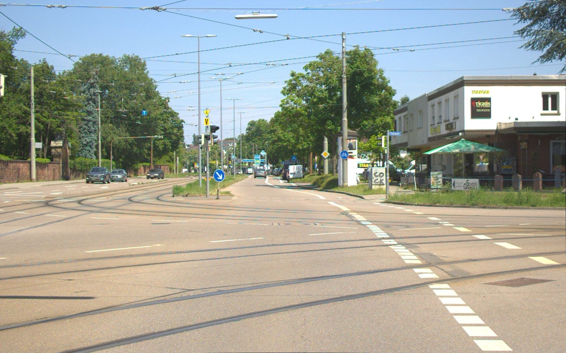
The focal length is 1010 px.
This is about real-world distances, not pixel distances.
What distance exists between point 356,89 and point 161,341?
6802 cm

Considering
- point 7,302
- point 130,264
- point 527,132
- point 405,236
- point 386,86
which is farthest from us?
point 386,86

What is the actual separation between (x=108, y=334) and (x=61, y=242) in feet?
37.2

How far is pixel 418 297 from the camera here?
11912mm

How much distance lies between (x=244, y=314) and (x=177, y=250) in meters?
8.07

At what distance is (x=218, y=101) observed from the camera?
168ft

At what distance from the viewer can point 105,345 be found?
8.64 metres

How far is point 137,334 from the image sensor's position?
367 inches

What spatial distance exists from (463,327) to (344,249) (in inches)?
365

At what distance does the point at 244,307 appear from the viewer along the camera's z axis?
11.1m

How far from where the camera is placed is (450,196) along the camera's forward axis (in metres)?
44.6

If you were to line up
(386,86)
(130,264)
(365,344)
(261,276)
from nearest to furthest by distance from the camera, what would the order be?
(365,344) < (261,276) < (130,264) < (386,86)

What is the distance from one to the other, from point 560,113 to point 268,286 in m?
52.1

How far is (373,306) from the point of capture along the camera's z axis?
11.1m

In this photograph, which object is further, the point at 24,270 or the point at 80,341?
the point at 24,270

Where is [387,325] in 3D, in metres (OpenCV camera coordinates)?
(1.04, 1.48, 9.88)

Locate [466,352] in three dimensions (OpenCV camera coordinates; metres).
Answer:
(1.55, 1.50, 8.45)

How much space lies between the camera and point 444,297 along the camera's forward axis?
39.0 ft

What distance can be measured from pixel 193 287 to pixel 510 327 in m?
4.53

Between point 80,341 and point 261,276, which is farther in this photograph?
point 261,276

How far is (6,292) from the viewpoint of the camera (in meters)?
12.2

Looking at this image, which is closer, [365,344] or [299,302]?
[365,344]

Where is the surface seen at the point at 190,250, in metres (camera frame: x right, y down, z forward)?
(-1.66, 1.42, 18.53)
